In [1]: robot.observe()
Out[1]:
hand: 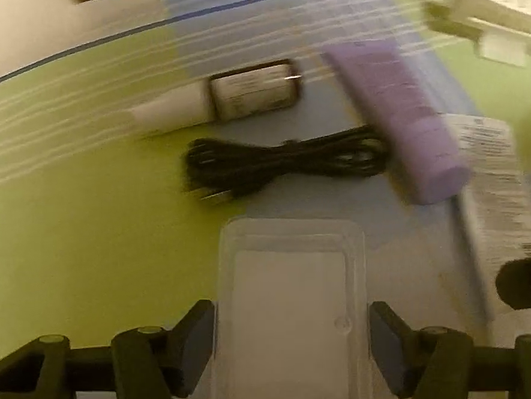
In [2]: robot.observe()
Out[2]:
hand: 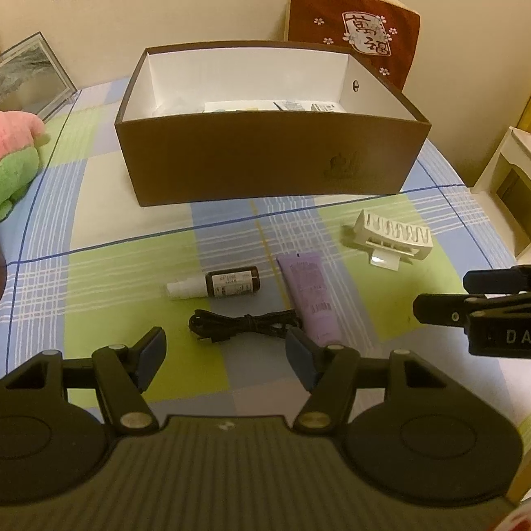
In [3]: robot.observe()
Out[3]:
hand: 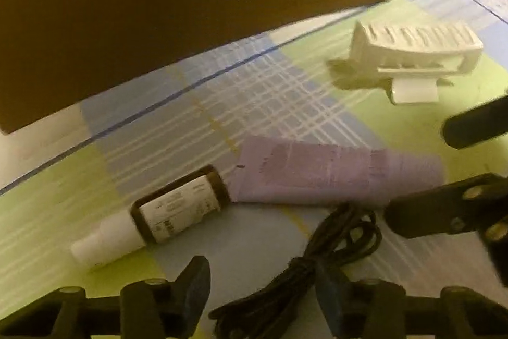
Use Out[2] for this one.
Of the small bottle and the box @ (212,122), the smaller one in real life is the small bottle.
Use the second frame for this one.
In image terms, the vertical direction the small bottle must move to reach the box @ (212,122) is up.
